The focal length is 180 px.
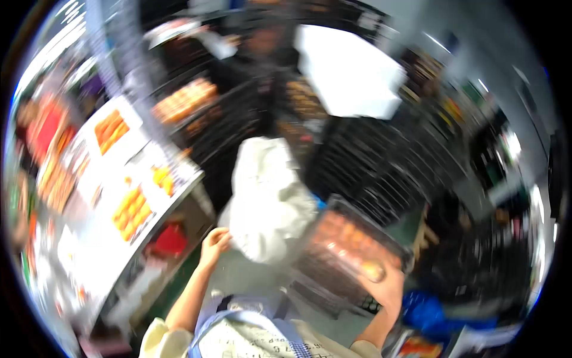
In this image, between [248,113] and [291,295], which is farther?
[248,113]

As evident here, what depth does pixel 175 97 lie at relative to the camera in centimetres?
65.0

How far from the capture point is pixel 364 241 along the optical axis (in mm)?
650

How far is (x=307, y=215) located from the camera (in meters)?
0.798

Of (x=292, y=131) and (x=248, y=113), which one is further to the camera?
(x=292, y=131)

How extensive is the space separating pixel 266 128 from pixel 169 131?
1.960ft

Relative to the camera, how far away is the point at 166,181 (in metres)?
0.594

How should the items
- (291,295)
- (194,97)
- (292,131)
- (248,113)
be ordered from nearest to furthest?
(194,97)
(291,295)
(248,113)
(292,131)

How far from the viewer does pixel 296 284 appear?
752 millimetres

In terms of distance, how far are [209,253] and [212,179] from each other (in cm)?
64.5

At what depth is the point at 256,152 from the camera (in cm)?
83.9

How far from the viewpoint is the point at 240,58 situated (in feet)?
2.670

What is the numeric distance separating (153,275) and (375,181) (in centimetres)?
144.4

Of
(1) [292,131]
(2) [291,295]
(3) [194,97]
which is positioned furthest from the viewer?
(1) [292,131]

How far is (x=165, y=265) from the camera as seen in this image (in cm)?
86.4

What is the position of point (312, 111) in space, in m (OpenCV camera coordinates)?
(0.147, -0.336, 0.888)

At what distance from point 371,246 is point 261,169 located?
22.86 inches

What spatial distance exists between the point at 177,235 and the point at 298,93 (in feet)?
3.365

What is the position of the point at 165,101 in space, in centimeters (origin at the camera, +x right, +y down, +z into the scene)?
(-50.8, -32.7, 62.7)

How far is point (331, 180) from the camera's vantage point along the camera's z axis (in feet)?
4.077

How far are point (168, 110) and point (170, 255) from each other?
0.819 meters

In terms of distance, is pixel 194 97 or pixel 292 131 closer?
pixel 194 97

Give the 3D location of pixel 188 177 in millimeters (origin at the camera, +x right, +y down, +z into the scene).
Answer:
(-358, 1, 629)
